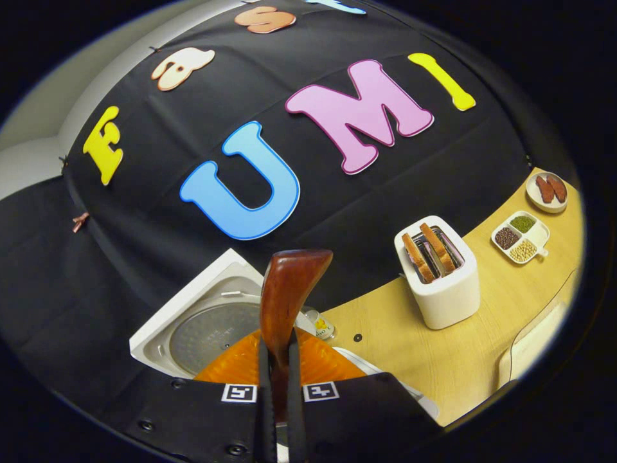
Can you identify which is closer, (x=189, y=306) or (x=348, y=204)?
(x=189, y=306)

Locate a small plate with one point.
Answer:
[547,190]

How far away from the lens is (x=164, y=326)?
0.558 ft

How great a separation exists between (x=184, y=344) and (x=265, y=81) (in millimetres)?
687

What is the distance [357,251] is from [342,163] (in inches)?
11.27

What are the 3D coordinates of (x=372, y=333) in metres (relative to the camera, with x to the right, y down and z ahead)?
(0.170, 0.281, 0.437)

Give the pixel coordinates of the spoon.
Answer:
(284,296)

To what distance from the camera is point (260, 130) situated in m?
0.476

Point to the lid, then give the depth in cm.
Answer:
(204,331), 21.1 cm

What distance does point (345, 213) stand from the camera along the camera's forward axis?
0.563 m

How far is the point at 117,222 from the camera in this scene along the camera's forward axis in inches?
18.56

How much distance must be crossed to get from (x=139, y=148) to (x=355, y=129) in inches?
25.52

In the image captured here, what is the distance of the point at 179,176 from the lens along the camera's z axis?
490 millimetres

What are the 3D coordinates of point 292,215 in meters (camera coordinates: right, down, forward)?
(-0.044, -0.051, 0.563)

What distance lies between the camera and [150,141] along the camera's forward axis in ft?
1.409

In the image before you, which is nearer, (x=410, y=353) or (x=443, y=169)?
(x=410, y=353)

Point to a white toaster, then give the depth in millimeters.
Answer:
(439,276), 291 millimeters

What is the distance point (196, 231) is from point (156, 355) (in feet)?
1.476

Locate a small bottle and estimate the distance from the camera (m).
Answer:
(321, 324), 0.453 m

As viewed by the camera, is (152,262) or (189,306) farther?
(152,262)

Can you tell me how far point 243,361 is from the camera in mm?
82

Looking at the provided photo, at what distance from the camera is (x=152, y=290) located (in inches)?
21.71
